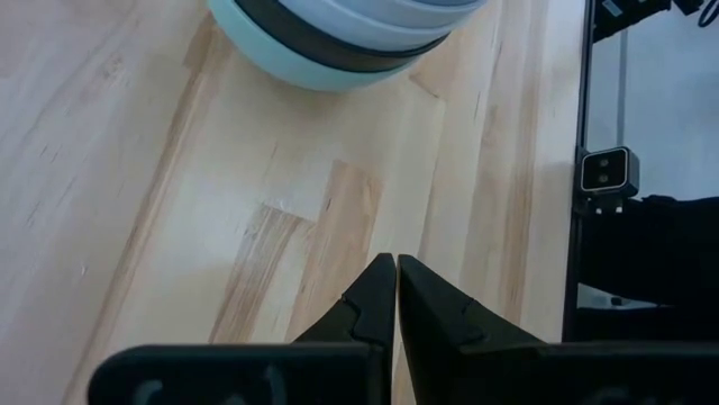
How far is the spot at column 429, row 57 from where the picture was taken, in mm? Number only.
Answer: 318
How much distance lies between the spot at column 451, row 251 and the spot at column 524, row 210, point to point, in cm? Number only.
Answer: 10.3
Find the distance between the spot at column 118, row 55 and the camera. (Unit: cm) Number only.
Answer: 20.1
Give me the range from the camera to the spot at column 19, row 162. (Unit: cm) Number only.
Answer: 17.4
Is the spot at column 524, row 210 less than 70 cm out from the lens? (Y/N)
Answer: Y
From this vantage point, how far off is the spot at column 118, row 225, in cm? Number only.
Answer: 19.0
